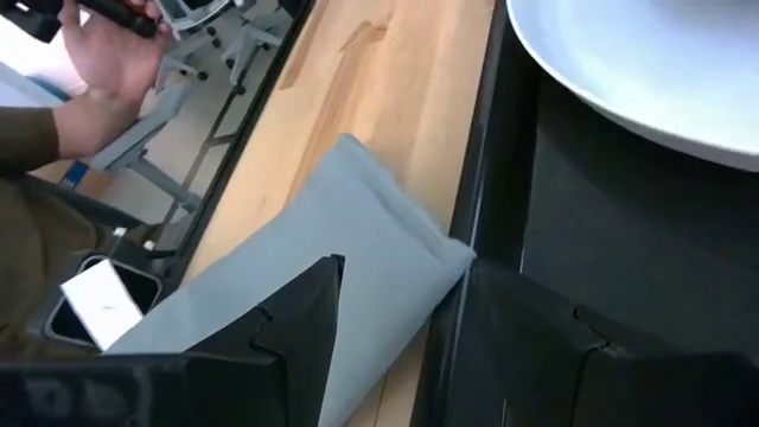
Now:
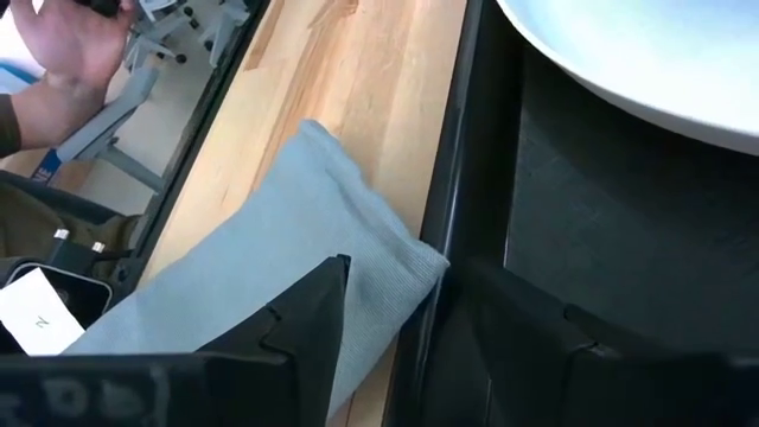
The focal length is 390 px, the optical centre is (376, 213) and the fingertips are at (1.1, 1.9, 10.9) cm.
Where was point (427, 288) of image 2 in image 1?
[457, 276]
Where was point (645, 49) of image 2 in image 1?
[650, 78]
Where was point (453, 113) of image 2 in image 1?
[478, 129]
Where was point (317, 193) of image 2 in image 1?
[354, 198]
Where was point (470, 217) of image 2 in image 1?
[493, 218]
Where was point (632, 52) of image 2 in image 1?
[638, 81]
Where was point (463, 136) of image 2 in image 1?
[486, 149]
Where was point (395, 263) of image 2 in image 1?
[427, 255]
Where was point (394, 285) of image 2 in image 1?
[425, 274]
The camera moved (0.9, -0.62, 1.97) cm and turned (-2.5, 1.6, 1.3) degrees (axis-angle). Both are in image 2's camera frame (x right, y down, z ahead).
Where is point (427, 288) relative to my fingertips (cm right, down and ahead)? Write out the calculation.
In image 1: (457, 276)
Lens distortion: small
Corrected for the turn = (457, 276) rotated by (2.5, -1.6, -1.3) degrees = (446, 257)
Parallax in y = 257 - 288 = -31 px
Pixels from centre = 257 - 213 = 44 px
Depth = (focal length * move down - pixels from centre * move ahead) / parallax = (390 * (-0.62) - 44 * 1.97) / (-31) = (-241.8 - 86.68) / (-31) = -328.48 / (-31) = 10.6 cm
Right of the camera = (x - centre x) * depth / focal length = (427 - 376) * 10.6 / 390 = 1.4 cm
Down from the camera = (y - centre y) * depth / focal length = (288 - 213) * 10.6 / 390 = 2.0 cm
From the fingertips = (right, down, depth) - fingertips = (1.4, 2.0, 10.6) - (1.1, 1.9, 10.9) = (0.3, 0.1, -0.3) cm
Between the fingers? yes
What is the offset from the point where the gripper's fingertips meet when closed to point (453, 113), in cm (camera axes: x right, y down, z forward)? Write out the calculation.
In image 1: (478, 129)
Lens distortion: small
Corrected for the turn = (478, 129) rotated by (2.5, -1.6, -1.3) degrees = (465, 109)
Parallax in x = 465 - 453 = 12 px
Pixels from centre = 465 - 376 = 89 px
Depth = (focal length * move right - pixels from centre * move ahead) / parallax = (390 * 0.9 - 89 * 1.97) / 12 = (351 - 175.33) / 12 = 175.67 / 12 = 14.6 cm
Right of the camera = (x - centre x) * depth / focal length = (453 - 376) * 14.6 / 390 = 2.9 cm
Down from the camera = (y - centre y) * depth / focal length = (113 - 213) * 14.6 / 390 = -3.7 cm
From the fingertips = (right, down, depth) - fingertips = (2.9, -3.7, 14.6) - (1.1, 1.9, 10.9) = (1.8, -5.6, 3.7) cm
Between the fingers? no
